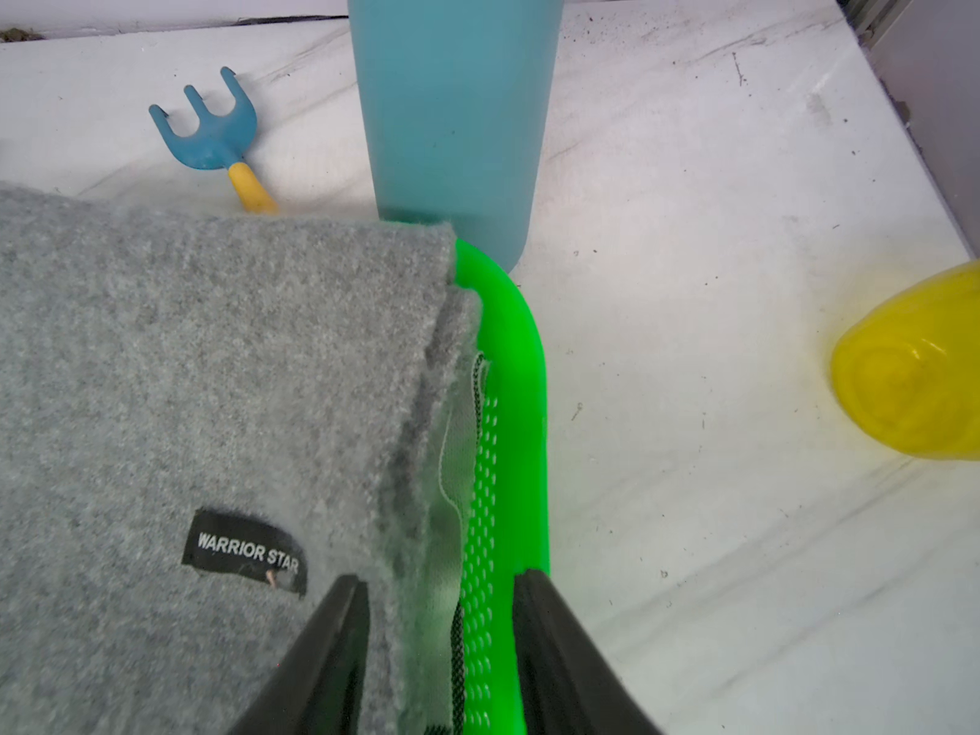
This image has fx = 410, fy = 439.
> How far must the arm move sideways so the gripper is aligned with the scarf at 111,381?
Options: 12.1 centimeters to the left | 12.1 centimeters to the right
12.1 centimeters to the left
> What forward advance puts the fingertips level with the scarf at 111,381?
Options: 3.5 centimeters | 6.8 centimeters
6.8 centimeters
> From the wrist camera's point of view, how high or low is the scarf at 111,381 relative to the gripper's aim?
1.4 centimeters up
